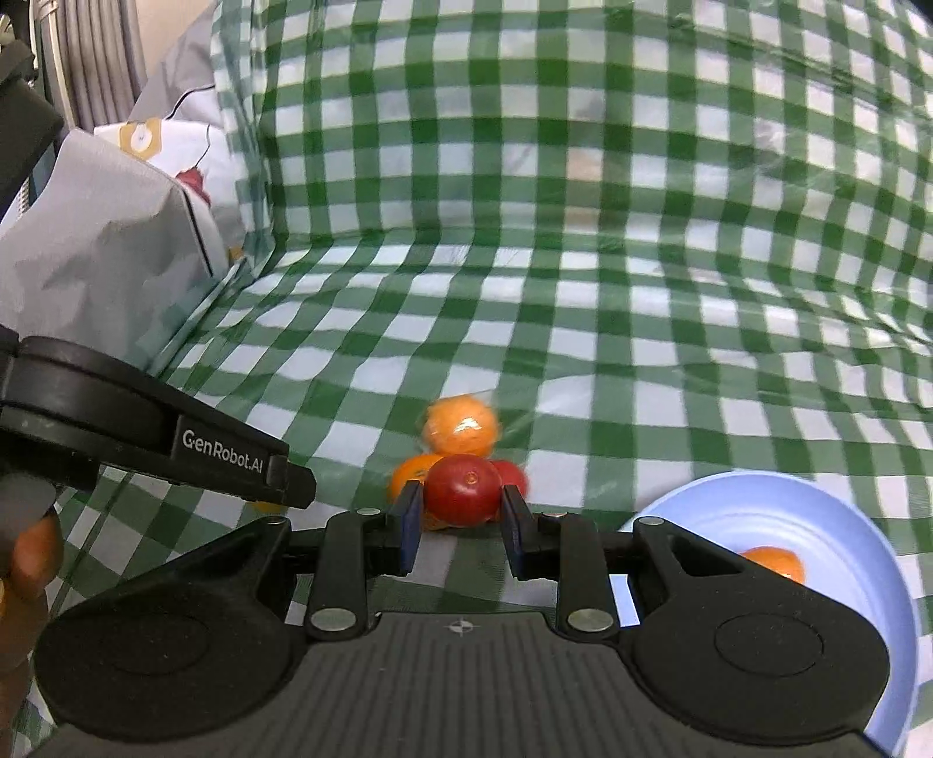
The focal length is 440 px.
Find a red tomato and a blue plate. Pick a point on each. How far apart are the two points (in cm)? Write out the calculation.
Red tomato: pixel (464, 489), depth ≈ 13.6 cm
Blue plate: pixel (775, 506), depth ≈ 17.9 cm
Gap across the image ≈ 16.6 cm
Depth gap = 17.9 - 13.6 = 4.3 cm
Distance = √(gap across the image² + depth gap²) = √(16.6² + 4.3²) = 17.1 cm
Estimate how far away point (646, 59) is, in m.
0.28
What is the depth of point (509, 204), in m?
0.39
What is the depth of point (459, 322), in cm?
33.2
